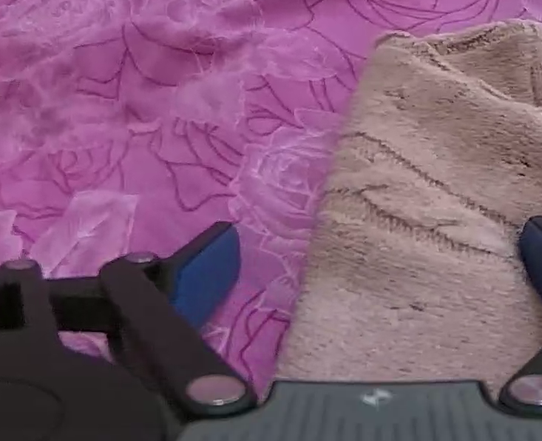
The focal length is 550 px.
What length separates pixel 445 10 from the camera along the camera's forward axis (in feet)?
0.724

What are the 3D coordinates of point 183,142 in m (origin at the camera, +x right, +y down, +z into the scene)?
(-0.032, -0.027, 0.194)

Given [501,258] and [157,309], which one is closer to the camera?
[157,309]

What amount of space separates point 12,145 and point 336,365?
0.171 m

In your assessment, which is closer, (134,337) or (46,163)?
(134,337)

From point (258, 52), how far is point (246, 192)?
0.071 m

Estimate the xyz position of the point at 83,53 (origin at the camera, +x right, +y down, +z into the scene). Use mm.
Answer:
(-92, -74, 243)

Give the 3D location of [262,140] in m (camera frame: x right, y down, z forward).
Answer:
(-0.003, -0.027, 0.188)

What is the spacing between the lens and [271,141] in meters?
0.188

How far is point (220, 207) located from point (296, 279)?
1.43 inches

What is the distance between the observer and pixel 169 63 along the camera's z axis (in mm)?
227

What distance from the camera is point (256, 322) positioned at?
0.485 feet

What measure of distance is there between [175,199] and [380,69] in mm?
83

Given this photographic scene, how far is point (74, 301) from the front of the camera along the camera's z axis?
0.095 m

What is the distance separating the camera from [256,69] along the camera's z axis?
210 millimetres

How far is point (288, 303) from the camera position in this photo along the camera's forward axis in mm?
149

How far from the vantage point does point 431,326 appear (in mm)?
125

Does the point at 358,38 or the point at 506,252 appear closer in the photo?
the point at 506,252

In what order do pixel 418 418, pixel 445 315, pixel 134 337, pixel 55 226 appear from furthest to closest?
pixel 55 226, pixel 445 315, pixel 134 337, pixel 418 418

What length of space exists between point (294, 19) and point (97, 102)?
0.308 feet

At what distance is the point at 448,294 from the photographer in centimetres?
12.6

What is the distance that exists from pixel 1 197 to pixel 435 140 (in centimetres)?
16.3

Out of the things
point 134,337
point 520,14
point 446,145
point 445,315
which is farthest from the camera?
point 520,14
